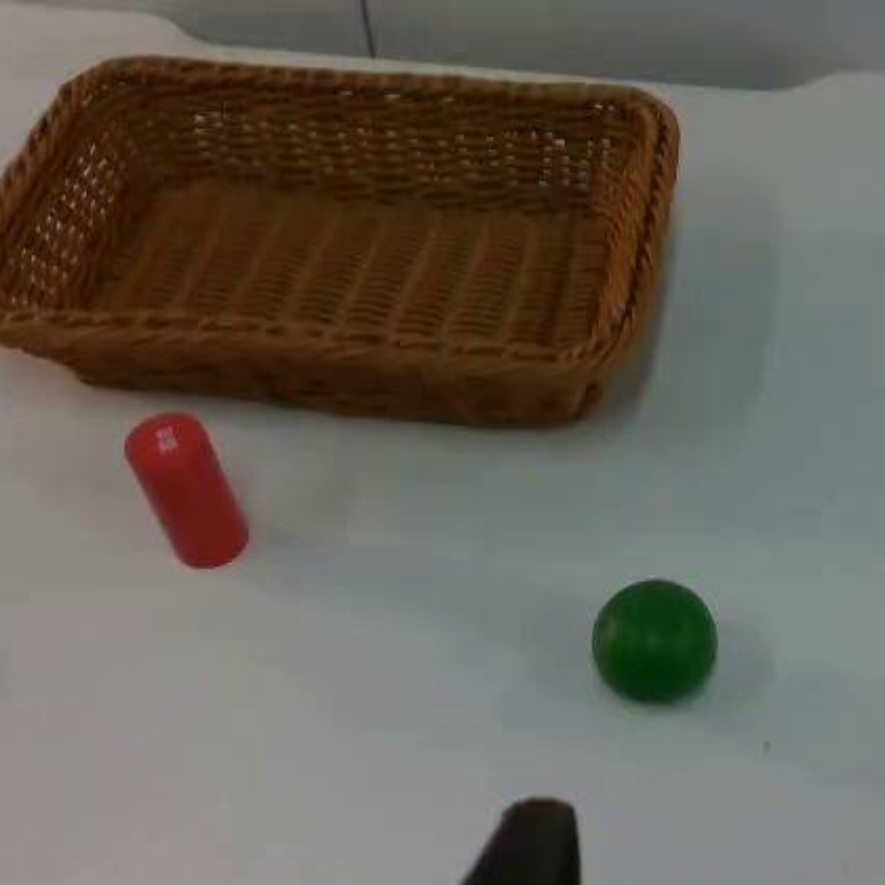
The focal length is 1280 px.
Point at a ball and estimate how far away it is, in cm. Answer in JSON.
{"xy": [656, 639], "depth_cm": 43.6}
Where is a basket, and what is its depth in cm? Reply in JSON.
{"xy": [344, 241], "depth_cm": 62.6}
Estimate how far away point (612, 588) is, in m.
0.49
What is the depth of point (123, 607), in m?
0.50
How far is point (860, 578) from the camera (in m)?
0.50
